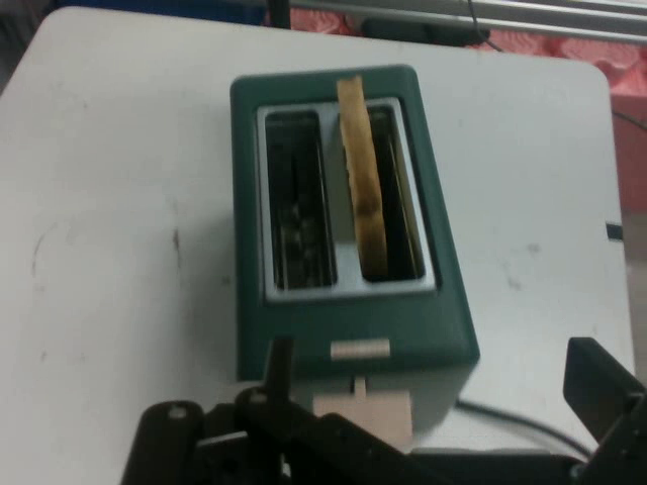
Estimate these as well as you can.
Point (585, 93) has a depth from the camera of 0.629 m.
Along the optical axis, point (206, 152) is offset behind point (349, 219) by 0.236 m.
The depth of point (102, 49) is 0.666 m.
Looking through the camera, the dark green two-slot toaster at (349, 323) is about 0.322 m away.
The distance between the lens and point (546, 238) is 0.539 m.
As the crow flies, point (585, 93) to the dark green two-slot toaster at (349, 323) is 0.444 m.
